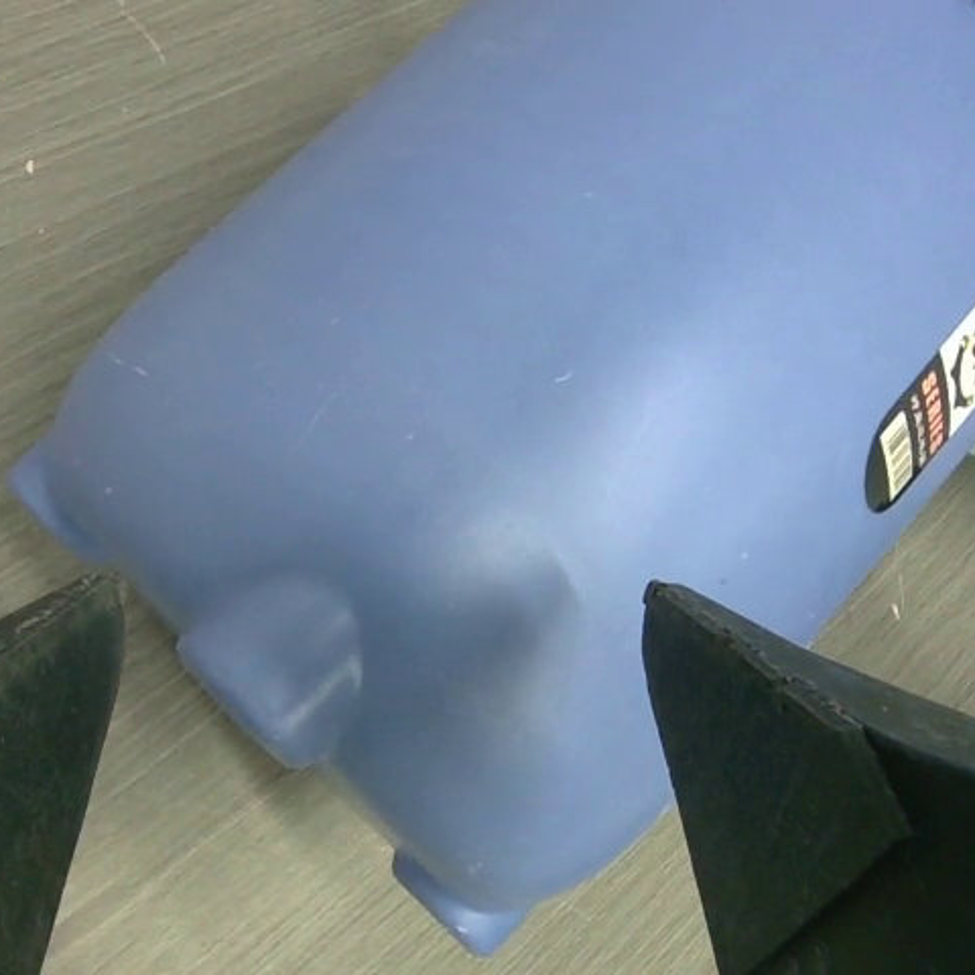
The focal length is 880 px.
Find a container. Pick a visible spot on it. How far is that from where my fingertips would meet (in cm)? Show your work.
Where the fingertips would meet: pixel (380, 598), depth ≈ 14.9 cm
Container: pixel (549, 368), depth ≈ 18.1 cm
Forward = object depth − fingertip depth = 18.1 − 14.9 = 3.2 cm
Right of the fingertips ≈ 3.4 cm
Down from the fingertips ≈ -4.3 cm
Total distance = √(forward² + right² + down²) = √(3.2² + 3.4² + (-4.3)²) = 6.3 cm
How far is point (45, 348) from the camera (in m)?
0.344
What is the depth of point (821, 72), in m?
0.205
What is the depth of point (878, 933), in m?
0.078
